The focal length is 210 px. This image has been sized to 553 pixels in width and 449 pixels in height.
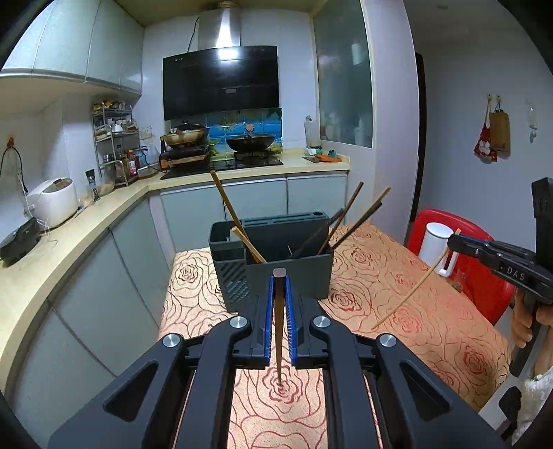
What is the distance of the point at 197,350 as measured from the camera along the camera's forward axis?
69 millimetres

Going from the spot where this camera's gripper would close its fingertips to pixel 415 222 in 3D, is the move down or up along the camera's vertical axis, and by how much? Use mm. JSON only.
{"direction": "up", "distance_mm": 70}

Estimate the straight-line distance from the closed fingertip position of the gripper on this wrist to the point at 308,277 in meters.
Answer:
0.259

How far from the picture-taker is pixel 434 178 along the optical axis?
179.7 centimetres

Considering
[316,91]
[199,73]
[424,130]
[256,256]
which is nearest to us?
[256,256]

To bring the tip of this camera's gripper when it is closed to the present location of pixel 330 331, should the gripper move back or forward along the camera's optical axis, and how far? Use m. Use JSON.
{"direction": "back", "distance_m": 0.058}

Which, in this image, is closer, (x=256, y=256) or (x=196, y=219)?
(x=256, y=256)

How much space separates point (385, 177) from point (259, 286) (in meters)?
0.918

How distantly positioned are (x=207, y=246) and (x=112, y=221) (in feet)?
2.155

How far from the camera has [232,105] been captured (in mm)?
1301

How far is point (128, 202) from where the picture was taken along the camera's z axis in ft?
2.622

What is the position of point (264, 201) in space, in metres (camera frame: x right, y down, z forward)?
(-0.067, -0.158, 1.206)

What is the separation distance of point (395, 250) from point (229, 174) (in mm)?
873

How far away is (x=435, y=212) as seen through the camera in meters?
0.797

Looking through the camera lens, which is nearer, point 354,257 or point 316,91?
point 354,257

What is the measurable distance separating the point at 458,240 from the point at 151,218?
1316 mm

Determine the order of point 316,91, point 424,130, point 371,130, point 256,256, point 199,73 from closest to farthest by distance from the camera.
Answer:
point 256,256, point 371,130, point 199,73, point 316,91, point 424,130

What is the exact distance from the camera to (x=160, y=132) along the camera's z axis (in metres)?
1.363

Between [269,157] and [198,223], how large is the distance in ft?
2.170

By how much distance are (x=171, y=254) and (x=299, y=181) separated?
3.006ft

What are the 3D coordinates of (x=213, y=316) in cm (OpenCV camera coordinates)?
(-12.2, 17.2, 38.0)

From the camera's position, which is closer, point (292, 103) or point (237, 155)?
point (237, 155)

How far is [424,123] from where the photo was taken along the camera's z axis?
1.680m

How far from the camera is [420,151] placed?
1.832m

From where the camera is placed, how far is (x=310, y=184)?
1.209 metres

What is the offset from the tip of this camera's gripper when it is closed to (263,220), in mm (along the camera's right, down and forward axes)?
(-21, -51, 251)

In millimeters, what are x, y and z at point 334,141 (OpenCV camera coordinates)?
(410, -611, 1363)
